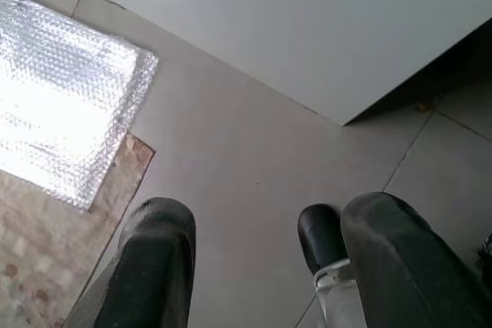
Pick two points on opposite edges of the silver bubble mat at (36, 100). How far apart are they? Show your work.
True size ≈ 28.9 cm
Edges: (5, 171), (72, 20)
Apparent size = √((72 − 5)² + (171 − 20)²) = 165 px
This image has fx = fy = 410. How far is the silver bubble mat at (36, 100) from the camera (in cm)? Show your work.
Distance = focal length × true size / apparent size = 410 × 28.9 / 165 = 71.8 cm
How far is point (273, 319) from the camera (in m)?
0.69
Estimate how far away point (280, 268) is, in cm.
68.2
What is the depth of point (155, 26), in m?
0.66
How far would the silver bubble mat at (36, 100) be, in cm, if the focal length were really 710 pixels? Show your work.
Distance = focal length × true size / apparent size = 710 × 28.9 / 165 = 124.4 cm
